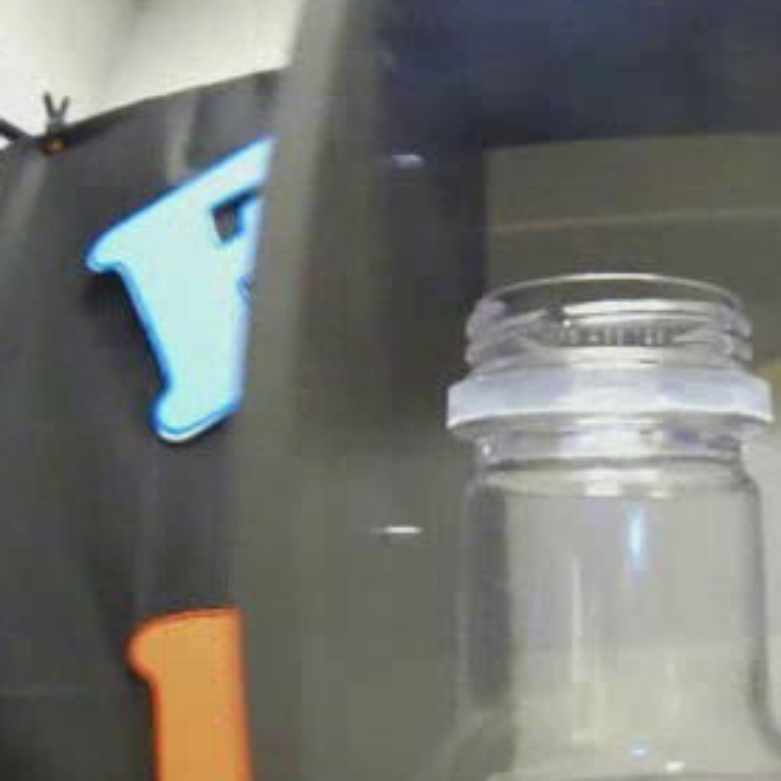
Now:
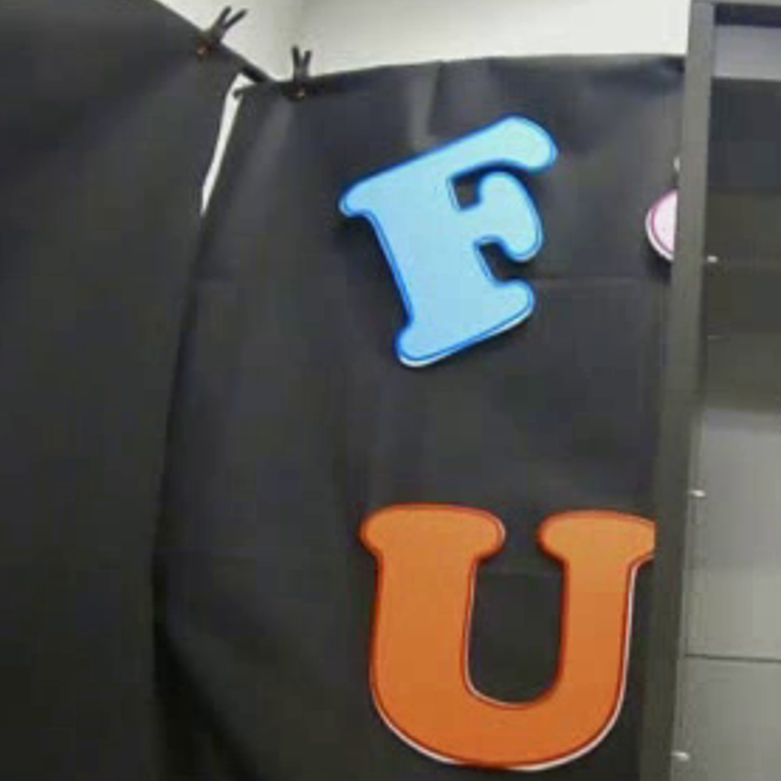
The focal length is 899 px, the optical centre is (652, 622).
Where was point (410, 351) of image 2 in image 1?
[170, 422]
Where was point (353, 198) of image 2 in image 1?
[102, 251]
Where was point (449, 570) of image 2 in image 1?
[226, 687]
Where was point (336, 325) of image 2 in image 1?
[90, 403]
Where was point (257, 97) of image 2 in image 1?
[11, 156]
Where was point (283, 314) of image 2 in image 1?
[32, 397]
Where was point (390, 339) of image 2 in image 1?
[148, 411]
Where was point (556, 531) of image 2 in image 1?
hidden
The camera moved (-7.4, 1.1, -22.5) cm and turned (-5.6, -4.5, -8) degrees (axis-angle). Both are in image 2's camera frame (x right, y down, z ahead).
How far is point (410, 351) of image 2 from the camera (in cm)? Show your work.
Same point in image 1: (170, 422)
Lens distortion: too large to triangulate
Depth by eye ≈ 96.3 cm
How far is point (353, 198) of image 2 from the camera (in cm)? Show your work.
Same point in image 1: (102, 251)
Lens distortion: too large to triangulate
Depth by eye ≈ 96.6 cm
